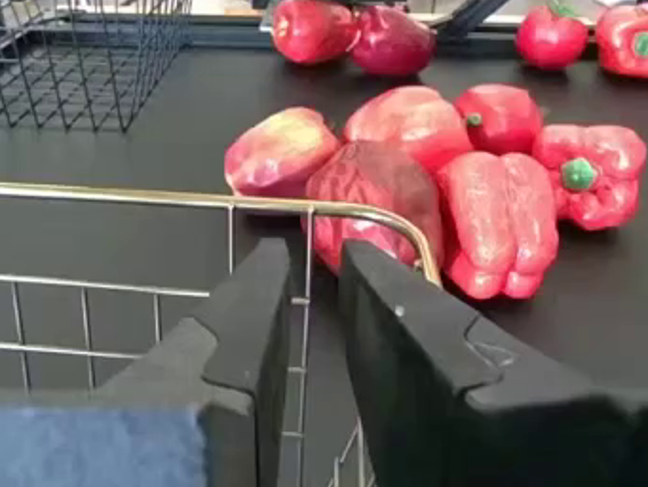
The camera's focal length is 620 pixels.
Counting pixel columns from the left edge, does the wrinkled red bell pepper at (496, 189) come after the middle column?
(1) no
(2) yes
(2) yes
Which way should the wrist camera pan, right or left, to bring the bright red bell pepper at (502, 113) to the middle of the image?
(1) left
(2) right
(2) right
